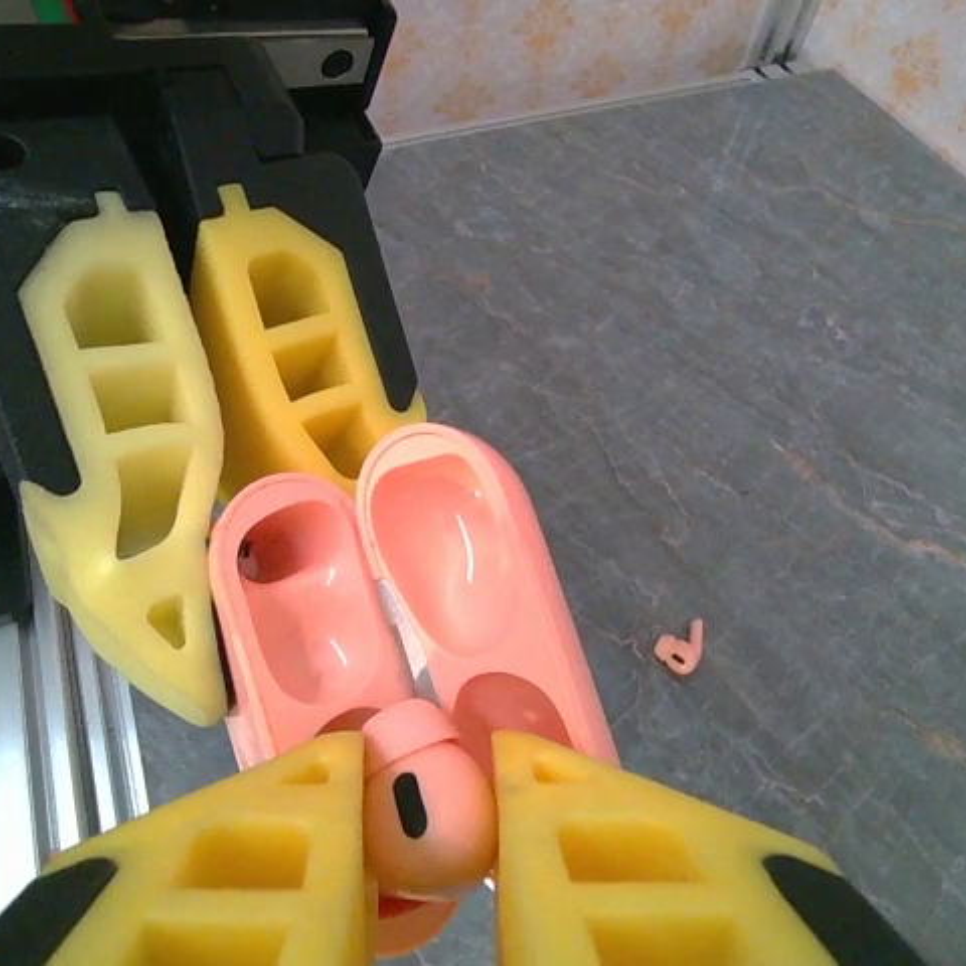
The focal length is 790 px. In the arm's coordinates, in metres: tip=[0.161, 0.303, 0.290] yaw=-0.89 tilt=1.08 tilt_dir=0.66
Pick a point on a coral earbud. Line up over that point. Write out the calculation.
Coral earbud: pixel (429, 795)
Spot straight below the gripper: (437, 772)
Gap right in the image ≈ -0.002 m
Gap up in the image ≈ -0.005 m
Image right, in the arm's axes = (cos(yaw), sin(yaw)) = (cos(-0.89), sin(-0.89)) = (0.629, -0.777)
Image up, in the arm's axes = (-sin(yaw), cos(yaw)) = (0.777, 0.629)
Move = gap right × image right + gap up × image up = -0.002 × (0.629, -0.777) + (-0.005) × (0.777, 0.629) = (-0.005, -0.002) m
New position = tip + move = (0.161, 0.303) + (-0.005, -0.002) = (0.156, 0.301) m
Distance to move = √((-0.005)² + (-0.002)²) = 0.005 m
Lined up already (within 0.02 m)? 0.005 < 0.02, so yes
